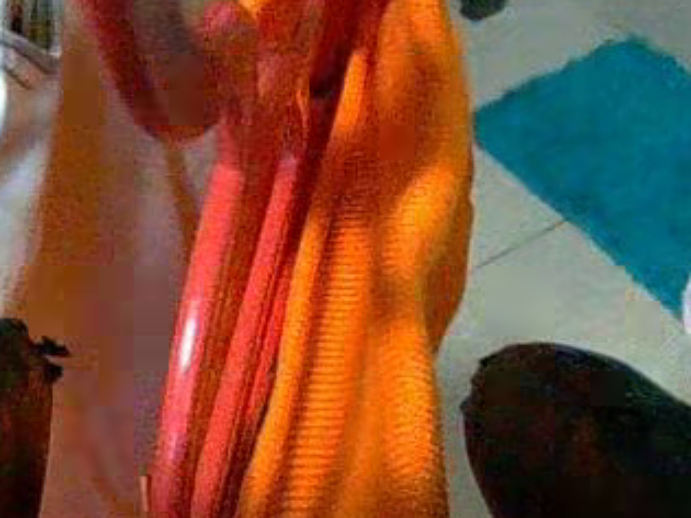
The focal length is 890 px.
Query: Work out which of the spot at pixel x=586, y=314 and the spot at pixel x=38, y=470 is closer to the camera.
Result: spot at pixel x=38, y=470
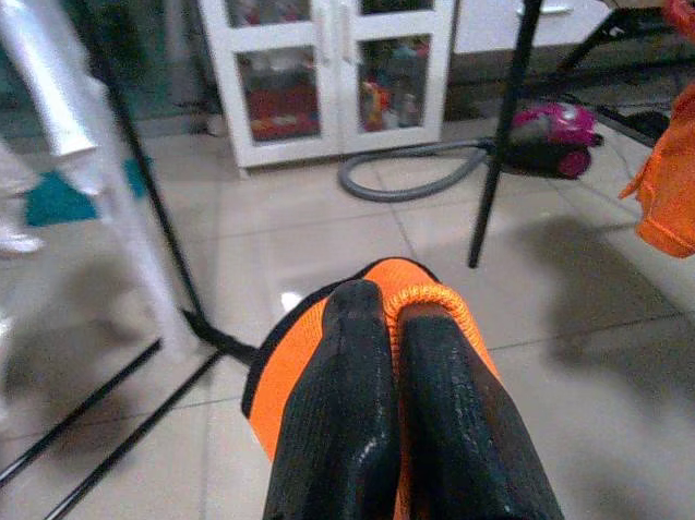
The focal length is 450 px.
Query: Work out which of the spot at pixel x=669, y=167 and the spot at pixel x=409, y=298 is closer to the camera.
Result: spot at pixel x=409, y=298
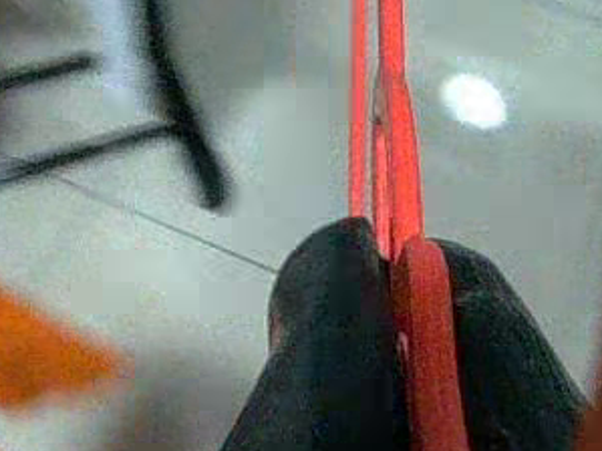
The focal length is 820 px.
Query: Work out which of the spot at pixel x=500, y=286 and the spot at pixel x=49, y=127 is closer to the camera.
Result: spot at pixel x=500, y=286
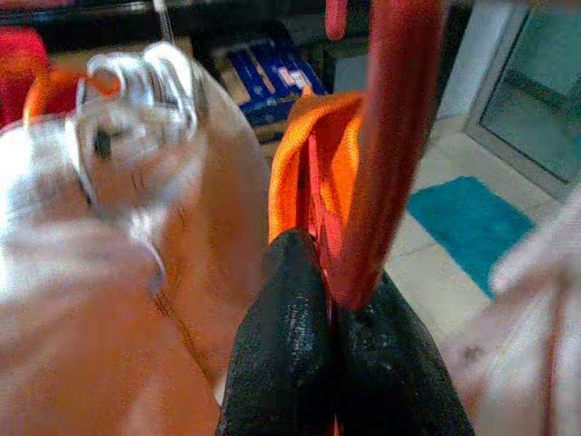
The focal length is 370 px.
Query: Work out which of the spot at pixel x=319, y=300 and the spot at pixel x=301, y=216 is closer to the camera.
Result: spot at pixel x=319, y=300
